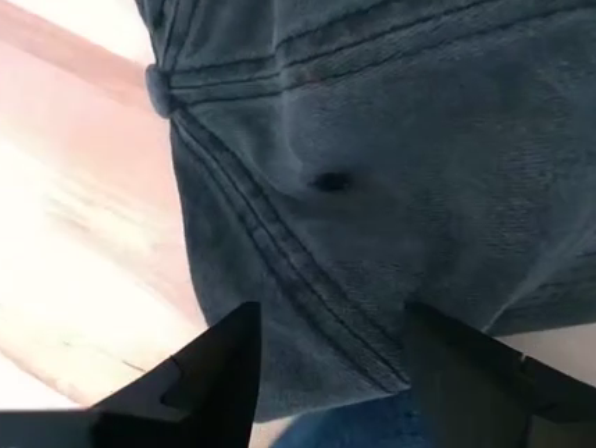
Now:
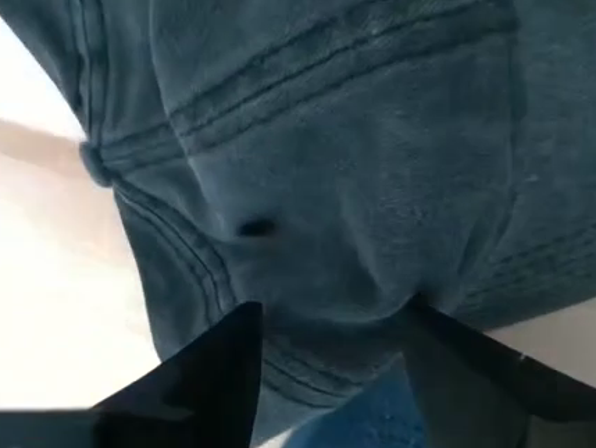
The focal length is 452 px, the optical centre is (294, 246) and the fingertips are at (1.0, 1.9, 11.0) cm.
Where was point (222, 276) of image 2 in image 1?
[281, 229]
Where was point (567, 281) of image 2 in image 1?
out of view
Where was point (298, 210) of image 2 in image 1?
[387, 168]
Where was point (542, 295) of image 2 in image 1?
out of view
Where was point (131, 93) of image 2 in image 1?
[222, 19]
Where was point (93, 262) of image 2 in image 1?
[126, 197]
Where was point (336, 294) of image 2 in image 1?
[421, 261]
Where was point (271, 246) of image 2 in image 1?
[340, 205]
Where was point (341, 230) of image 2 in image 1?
[435, 193]
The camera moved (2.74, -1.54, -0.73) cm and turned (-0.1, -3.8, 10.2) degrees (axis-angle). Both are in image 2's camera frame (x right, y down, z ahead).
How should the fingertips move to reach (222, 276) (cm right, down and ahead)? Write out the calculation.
In image 1: (281, 229)
Lens distortion: small
Without the rotation = (281, 229) rotated by (0.1, 3.8, -10.2) degrees = (308, 228)
Shift in x = 308 - 222 = 86 px
Pixels from centre = 308 - 294 = 14 px
Depth = (focal length * move right - pixels from centre * move ahead) / shift = (452 * 2.74 - 14 * (-0.73)) / 86 = (1238.48 - (-10.22)) / 86 = 1248.7 / 86 = 14.5 cm
Right of the camera = (x - centre x) * depth / focal length = (222 - 294) * 14.5 / 452 = -2.3 cm
Down from the camera = (y - centre y) * depth / focal length = (276 - 246) * 14.5 / 452 = 1.0 cm
From the fingertips = (right, down, depth) - fingertips = (-2.3, 1.0, 14.5) - (1.0, 1.9, 11.0) = (-3.3, -0.9, 3.5) cm
Would closing now pinch that exact spot? no
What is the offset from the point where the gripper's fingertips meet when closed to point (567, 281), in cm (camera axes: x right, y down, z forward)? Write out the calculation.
In image 1: out of view, so can't triangulate
Estimated depth ~ 11.5 cm
Right of the camera = (x - centre x) * depth / focal length = (567 - 294) * 11.5 / 452 = 6.9 cm
Down from the camera = (y - centre y) * depth / focal length = (281 - 246) * 11.5 / 452 = 0.9 cm
From the fingertips = (right, down, depth) - fingertips = (6.9, 0.9, 11.5) - (1.0, 1.9, 11.0) = (5.9, -1.0, 0.5) cm
Would closing now pinch that exact spot? no
